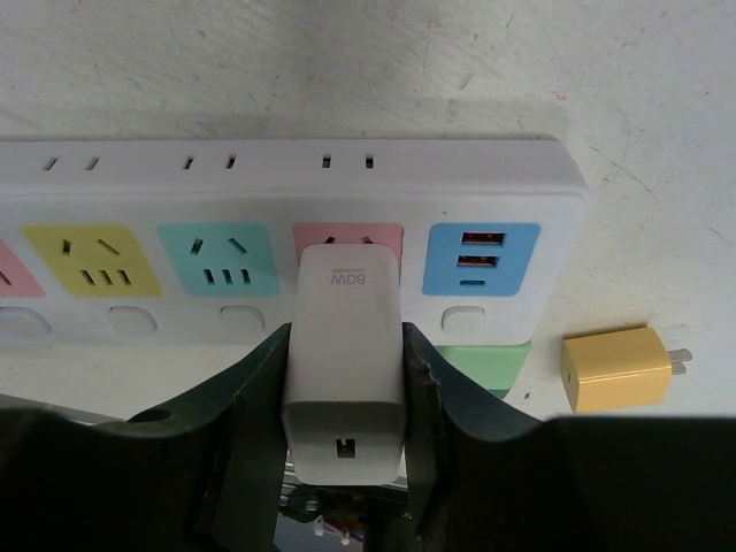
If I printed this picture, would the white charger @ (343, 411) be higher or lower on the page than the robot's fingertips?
Lower

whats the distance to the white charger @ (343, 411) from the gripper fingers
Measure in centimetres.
4.0 centimetres

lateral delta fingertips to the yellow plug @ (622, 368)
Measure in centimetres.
Right by 12.7 centimetres

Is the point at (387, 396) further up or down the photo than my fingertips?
Down

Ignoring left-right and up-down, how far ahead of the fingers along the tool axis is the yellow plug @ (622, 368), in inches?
0.8 inches

